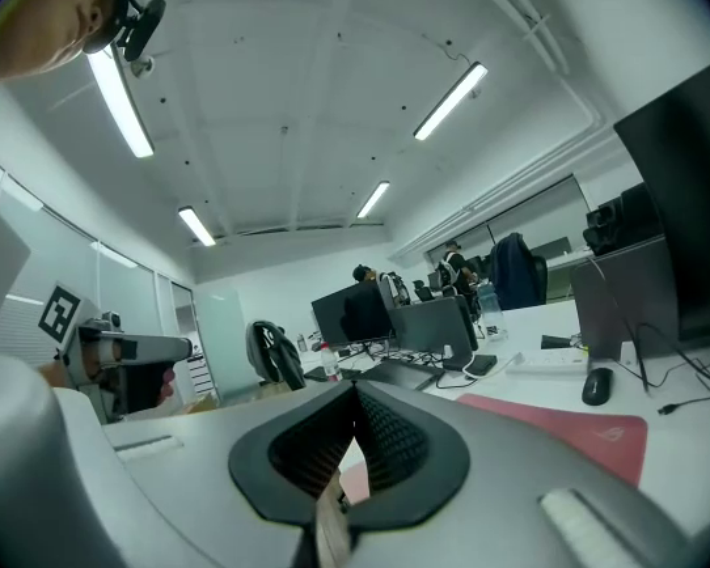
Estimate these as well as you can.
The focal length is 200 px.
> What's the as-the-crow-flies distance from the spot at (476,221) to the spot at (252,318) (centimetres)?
489.9 centimetres
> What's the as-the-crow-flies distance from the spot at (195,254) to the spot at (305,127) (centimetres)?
362.1 centimetres
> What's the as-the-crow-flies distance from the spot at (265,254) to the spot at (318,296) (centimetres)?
158.9 centimetres
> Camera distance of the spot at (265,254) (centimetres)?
429.6 centimetres
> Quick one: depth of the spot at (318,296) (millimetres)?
4454 millimetres
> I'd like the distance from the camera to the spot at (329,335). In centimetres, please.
137.2 centimetres
